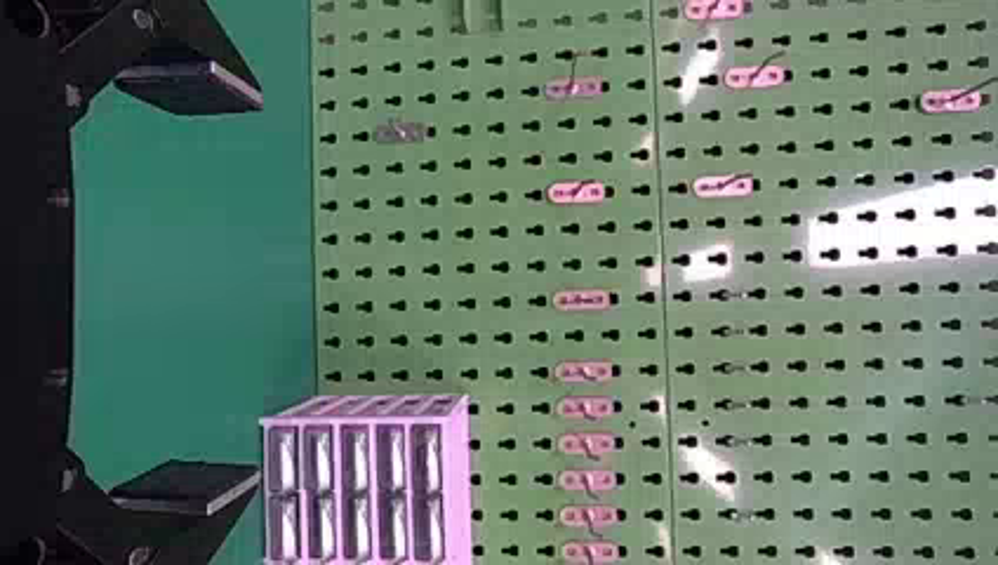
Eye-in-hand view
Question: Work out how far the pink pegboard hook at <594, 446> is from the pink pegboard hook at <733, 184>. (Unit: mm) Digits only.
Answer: 405

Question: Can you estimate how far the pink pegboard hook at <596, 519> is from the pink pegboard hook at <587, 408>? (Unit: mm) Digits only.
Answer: 153

